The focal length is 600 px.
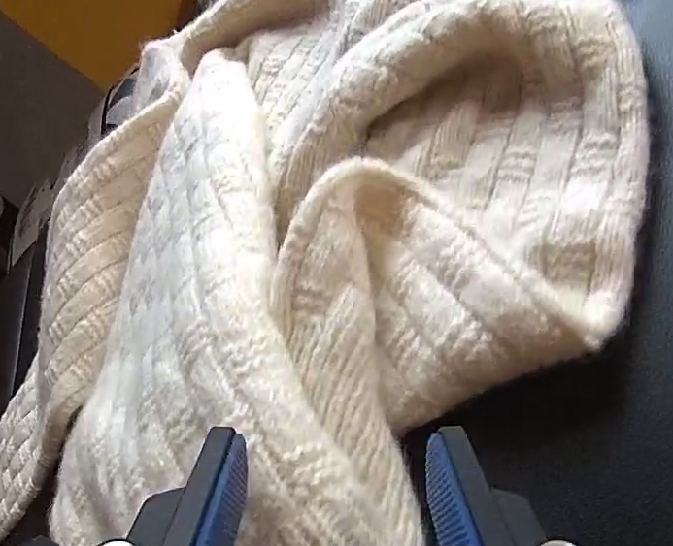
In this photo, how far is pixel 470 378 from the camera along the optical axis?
17.1 cm

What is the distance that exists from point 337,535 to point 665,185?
149mm

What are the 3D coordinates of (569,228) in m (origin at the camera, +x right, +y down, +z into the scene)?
(0.072, -0.014, 0.174)

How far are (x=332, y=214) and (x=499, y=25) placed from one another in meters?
0.101

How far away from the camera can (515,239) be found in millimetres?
186

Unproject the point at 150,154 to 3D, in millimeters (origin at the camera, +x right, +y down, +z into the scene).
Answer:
(-117, -75, 358)

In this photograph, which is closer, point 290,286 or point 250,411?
point 250,411

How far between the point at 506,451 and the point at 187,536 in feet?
0.400

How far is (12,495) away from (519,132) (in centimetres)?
42.0

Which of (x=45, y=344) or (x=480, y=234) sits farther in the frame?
(x=45, y=344)

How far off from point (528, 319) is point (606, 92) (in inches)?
3.50

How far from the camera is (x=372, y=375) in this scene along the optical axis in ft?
0.609

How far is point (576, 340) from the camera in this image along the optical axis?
15.3cm

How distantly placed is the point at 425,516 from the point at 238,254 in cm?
11.2

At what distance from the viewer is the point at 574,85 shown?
196 mm

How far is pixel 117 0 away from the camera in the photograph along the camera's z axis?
0.931 meters

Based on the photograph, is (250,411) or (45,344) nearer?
(250,411)

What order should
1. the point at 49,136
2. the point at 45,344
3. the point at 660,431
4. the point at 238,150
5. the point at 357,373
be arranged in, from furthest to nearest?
the point at 49,136, the point at 45,344, the point at 238,150, the point at 357,373, the point at 660,431

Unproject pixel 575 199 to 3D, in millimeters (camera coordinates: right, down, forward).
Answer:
(76, -24, 180)

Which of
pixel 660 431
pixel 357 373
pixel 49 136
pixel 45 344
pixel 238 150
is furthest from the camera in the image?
pixel 49 136

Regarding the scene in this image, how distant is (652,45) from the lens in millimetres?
197

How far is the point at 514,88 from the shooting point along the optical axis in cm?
22.1

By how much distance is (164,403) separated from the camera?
194mm
